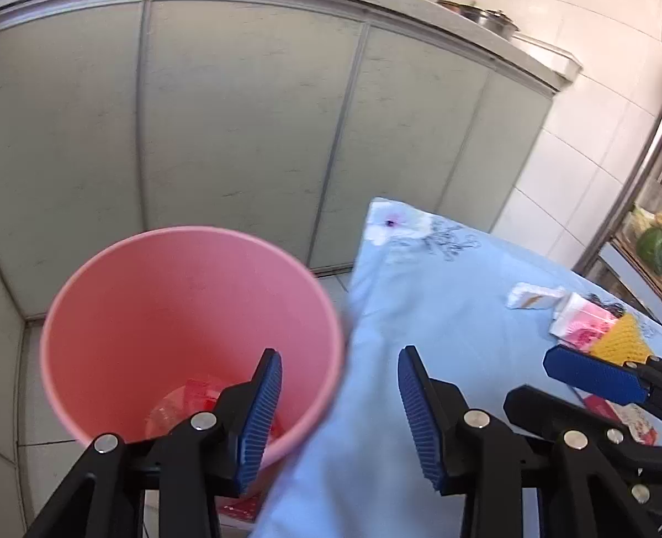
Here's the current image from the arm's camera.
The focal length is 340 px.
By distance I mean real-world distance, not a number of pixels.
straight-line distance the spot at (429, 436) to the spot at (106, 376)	28.6 centimetres.
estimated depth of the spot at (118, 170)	51.4 centimetres.
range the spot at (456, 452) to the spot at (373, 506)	13.0 centimetres.
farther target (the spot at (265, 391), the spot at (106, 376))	The spot at (106, 376).
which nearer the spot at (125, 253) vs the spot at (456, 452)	The spot at (456, 452).
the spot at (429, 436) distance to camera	7.9 centimetres.
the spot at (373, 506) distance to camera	16.0 centimetres.
